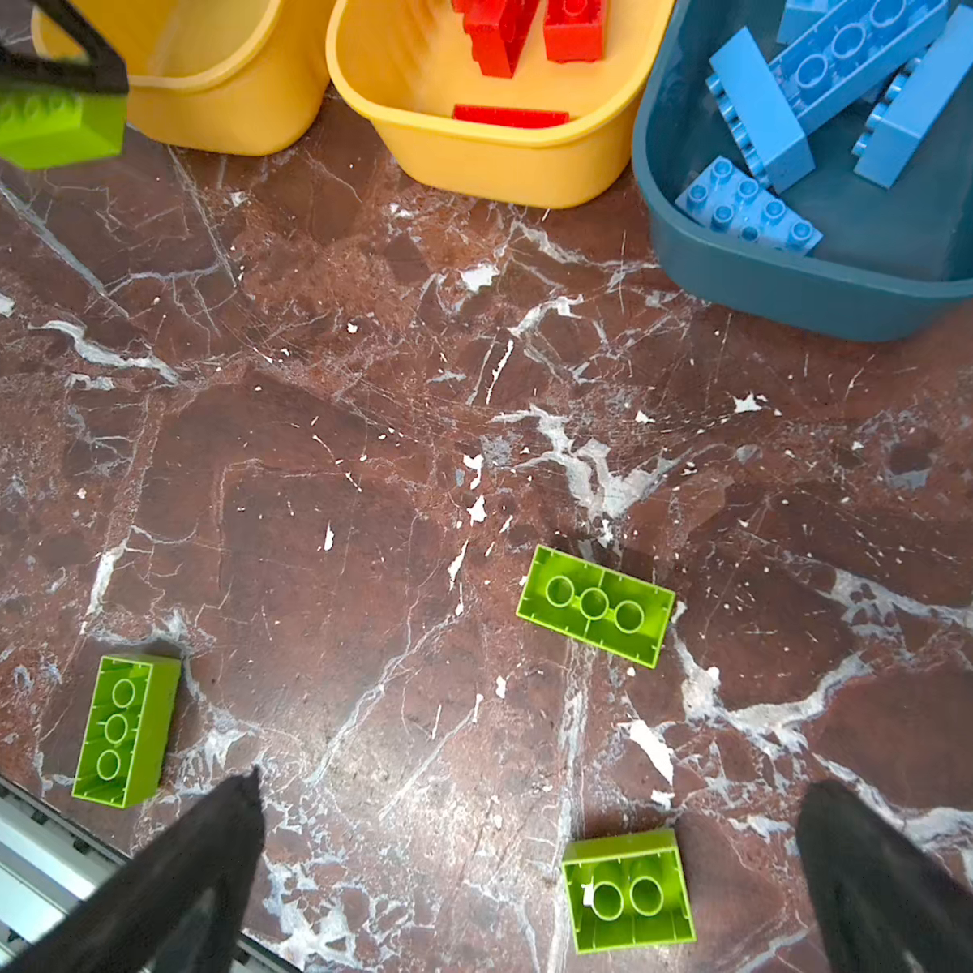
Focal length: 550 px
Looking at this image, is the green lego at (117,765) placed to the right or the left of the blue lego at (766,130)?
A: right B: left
B
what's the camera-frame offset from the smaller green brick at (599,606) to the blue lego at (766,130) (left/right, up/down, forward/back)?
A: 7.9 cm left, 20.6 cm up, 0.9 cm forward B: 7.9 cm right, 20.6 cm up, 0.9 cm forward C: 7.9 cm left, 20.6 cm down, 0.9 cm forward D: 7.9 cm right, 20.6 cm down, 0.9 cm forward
B
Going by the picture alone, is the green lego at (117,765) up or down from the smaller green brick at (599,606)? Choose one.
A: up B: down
B
